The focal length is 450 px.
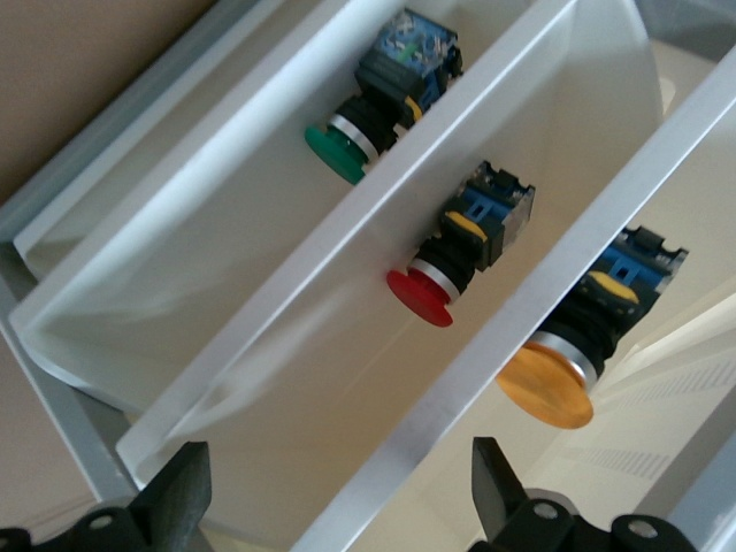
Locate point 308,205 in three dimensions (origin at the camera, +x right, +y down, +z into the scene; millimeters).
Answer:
(-33, -40, 234)

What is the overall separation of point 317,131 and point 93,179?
11.3cm

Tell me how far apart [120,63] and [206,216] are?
0.313ft

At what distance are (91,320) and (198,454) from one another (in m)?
0.085

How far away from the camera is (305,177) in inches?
8.68

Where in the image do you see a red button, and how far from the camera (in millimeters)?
(420,297), 197 millimeters

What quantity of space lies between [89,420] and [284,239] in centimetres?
11.9

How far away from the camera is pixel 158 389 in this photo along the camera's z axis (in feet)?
0.654

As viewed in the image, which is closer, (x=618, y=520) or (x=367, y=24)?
(x=618, y=520)

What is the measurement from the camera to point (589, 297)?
174 millimetres

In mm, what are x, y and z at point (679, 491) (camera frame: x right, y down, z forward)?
(91, 62, 130)

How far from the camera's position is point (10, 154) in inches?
8.20

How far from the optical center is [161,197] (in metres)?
0.173

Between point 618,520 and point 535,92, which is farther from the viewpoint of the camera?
point 535,92

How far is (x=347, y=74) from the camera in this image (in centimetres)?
19.9

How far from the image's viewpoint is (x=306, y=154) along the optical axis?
21.2 centimetres

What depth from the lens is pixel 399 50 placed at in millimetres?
195

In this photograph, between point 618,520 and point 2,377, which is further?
point 2,377
